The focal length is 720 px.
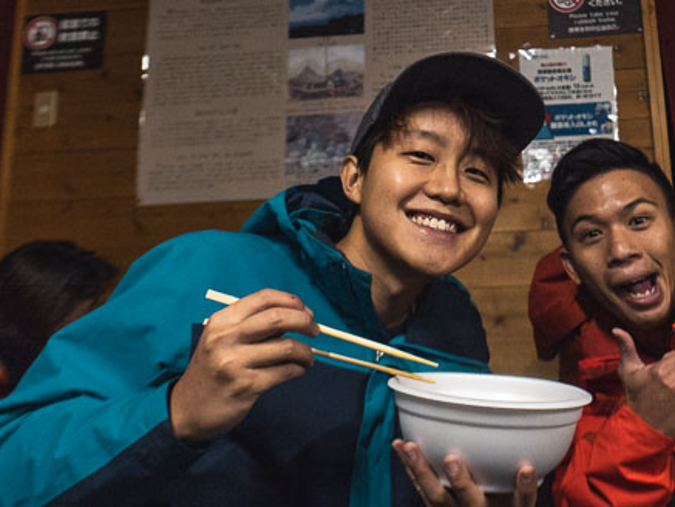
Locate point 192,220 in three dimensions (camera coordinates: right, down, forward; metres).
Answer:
(-0.53, -0.15, 3.03)

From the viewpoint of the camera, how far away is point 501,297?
8.74 feet

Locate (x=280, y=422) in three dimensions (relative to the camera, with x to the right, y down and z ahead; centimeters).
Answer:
(-6, 22, 102)

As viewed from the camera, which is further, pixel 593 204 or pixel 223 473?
pixel 593 204

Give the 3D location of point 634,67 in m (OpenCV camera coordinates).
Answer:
(1.17, -0.73, 2.60)

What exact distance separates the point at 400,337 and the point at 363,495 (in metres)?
0.26

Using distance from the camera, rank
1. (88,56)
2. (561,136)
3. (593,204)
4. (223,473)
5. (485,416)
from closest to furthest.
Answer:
(485,416)
(223,473)
(593,204)
(561,136)
(88,56)

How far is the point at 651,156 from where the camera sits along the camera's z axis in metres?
2.57

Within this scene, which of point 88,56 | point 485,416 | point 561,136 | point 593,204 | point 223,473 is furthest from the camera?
point 88,56

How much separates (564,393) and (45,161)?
2.81 m

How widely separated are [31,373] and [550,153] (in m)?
2.05

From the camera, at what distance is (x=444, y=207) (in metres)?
1.15

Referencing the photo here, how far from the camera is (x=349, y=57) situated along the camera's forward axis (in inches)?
115

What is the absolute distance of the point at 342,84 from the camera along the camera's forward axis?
2914mm

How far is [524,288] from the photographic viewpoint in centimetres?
265

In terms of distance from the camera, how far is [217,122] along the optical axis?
3.06m

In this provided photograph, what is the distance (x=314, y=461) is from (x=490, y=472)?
0.26m

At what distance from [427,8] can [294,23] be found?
559mm

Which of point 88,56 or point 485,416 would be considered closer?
point 485,416

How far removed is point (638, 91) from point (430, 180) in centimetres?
182

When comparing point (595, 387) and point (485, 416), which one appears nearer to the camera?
point (485, 416)

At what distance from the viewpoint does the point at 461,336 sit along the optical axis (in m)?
1.28

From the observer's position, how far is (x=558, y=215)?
5.33ft
